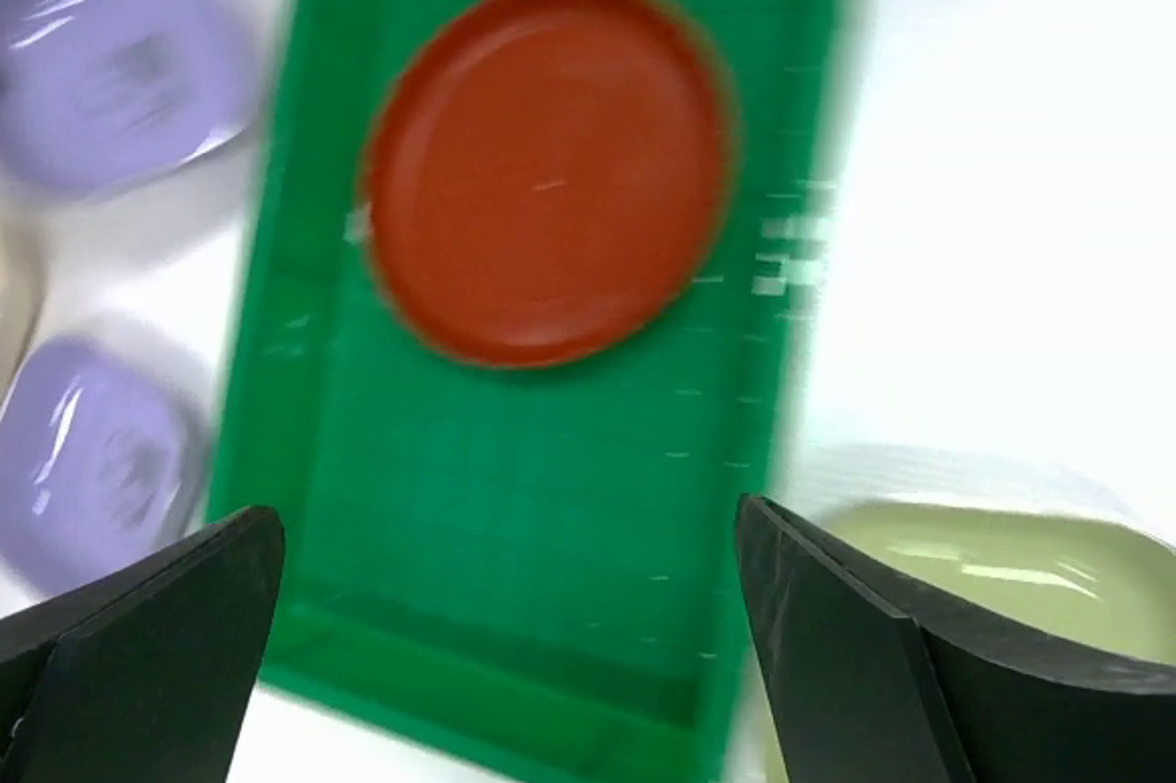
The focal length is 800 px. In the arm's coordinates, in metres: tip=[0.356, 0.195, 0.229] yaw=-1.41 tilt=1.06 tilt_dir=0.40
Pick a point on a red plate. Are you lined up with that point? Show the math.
Red plate: pixel (546, 170)
Where the gripper would land if it went straight down: (711, 522)
Error right in the image ≈ -0.064 m
Error up in the image ≈ 0.157 m
Image right, in the arm's axes = (cos(yaw), sin(yaw)) = (cos(-1.41), sin(-1.41)) = (0.160, -0.987)
Image up, in the arm's axes = (-sin(yaw), cos(yaw)) = (0.987, 0.160)
Move = error right * image right + error up * image up = -0.064 * (0.160, -0.987) + 0.157 * (0.987, 0.160) = (0.145, 0.088) m
Goal = tip + move = (0.356, 0.195) + (0.145, 0.088) = (0.501, 0.283) m
Length of the move = sqrt(0.145^2 + 0.088^2) = 0.170 m
Lined up (within 0.02 m)? 0.170 >= 0.02, so no
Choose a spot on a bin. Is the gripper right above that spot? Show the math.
Bin: pixel (512, 590)
Where the gripper would land if it went straight down: (711, 522)
Error right in the image ≈ -0.092 m
Error up in the image ≈ -0.030 m
Image right, in the arm's axes = (cos(yaw), sin(yaw)) = (cos(-1.41), sin(-1.41)) = (0.160, -0.987)
Image up, in the arm's axes = (-sin(yaw), cos(yaw)) = (0.987, 0.160)
Move = error right * image right + error up * image up = -0.092 * (0.160, -0.987) + (-0.030) * (0.987, 0.160) = (-0.044, 0.086) m
Goal = tip + move = (0.356, 0.195) + (-0.044, 0.086) = (0.312, 0.281) m
Length of the move = sqrt((-0.044)^2 + 0.086^2) = 0.097 m
Lined up (within 0.02 m)? 0.097 >= 0.02, so no
